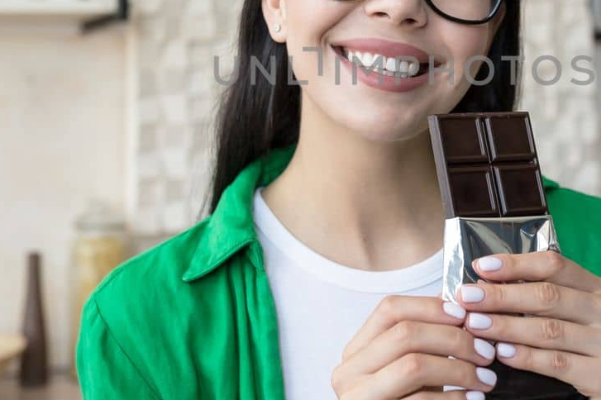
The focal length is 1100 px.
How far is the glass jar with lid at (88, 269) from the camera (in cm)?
209.0
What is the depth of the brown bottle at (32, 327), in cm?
203.9
